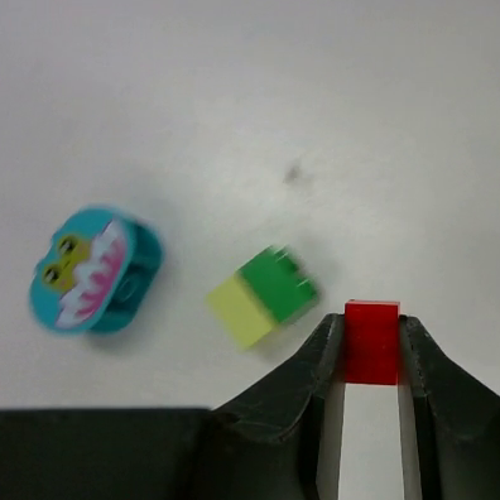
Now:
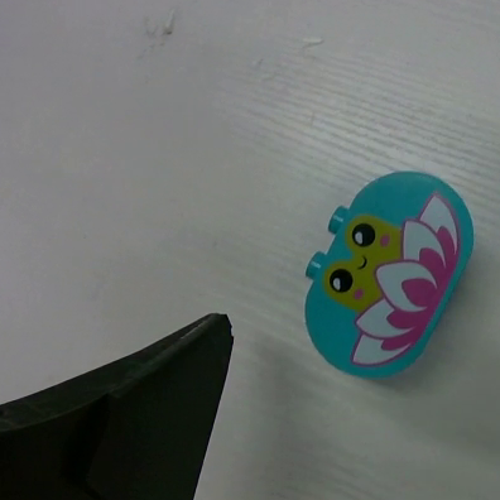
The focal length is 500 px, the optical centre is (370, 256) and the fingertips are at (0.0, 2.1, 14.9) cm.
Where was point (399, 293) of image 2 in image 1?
[88, 281]
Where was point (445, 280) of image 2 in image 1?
[116, 272]
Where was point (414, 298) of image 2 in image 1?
[97, 283]
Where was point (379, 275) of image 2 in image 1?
[76, 270]
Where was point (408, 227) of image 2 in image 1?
[95, 240]
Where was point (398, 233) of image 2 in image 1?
[88, 244]
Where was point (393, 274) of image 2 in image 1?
[84, 269]
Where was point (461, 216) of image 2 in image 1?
[134, 233]
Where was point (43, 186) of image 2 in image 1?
out of view
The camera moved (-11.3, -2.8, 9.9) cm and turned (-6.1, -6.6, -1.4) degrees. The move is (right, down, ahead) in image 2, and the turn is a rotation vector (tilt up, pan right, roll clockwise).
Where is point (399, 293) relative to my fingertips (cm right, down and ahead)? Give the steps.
In image 1: (88, 281)
Lens distortion: small
Without the rotation = (88, 281) rotated by (6.1, 6.6, 1.4) degrees = (160, 222)
Shift in x = 160 - 399 = -239 px
Pixels from centre = 160 - 370 = -210 px
Depth = (focal length * move right - pixels from centre * move ahead) / shift = (500 * (-11.3) - (-210) * 9.9) / (-239) = (-5650 - (-2079)) / (-239) = -3571 / (-239) = 14.9 cm
Right of the camera = (x - centre x) * depth / focal length = (399 - 370) * 14.9 / 500 = 0.9 cm
Down from the camera = (y - centre y) * depth / focal length = (293 - 256) * 14.9 / 500 = 1.1 cm
From the fingertips = (right, down, depth) - fingertips = (0.9, 1.1, 14.9) - (0.0, 2.1, 14.9) = (0.9, -1.0, 0.0) cm
Between the fingers? maybe
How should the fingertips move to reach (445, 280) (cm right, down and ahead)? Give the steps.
In image 1: (116, 272)
Lens distortion: small
Without the rotation = (116, 272) rotated by (6.1, 6.6, 1.4) degrees = (185, 214)
Shift in x = 185 - 445 = -260 px
Pixels from centre = 185 - 370 = -185 px
Depth = (focal length * move right - pixels from centre * move ahead) / shift = (500 * (-11.3) - (-185) * 9.9) / (-260) = (-5650 - (-1831.5)) / (-260) = -3818.5 / (-260) = 14.7 cm
Right of the camera = (x - centre x) * depth / focal length = (445 - 370) * 14.7 / 500 = 2.2 cm
Down from the camera = (y - centre y) * depth / focal length = (280 - 256) * 14.7 / 500 = 0.7 cm
From the fingertips = (right, down, depth) - fingertips = (2.2, 0.7, 14.7) - (0.0, 2.1, 14.9) = (2.2, -1.4, -0.2) cm
Between the fingers? maybe
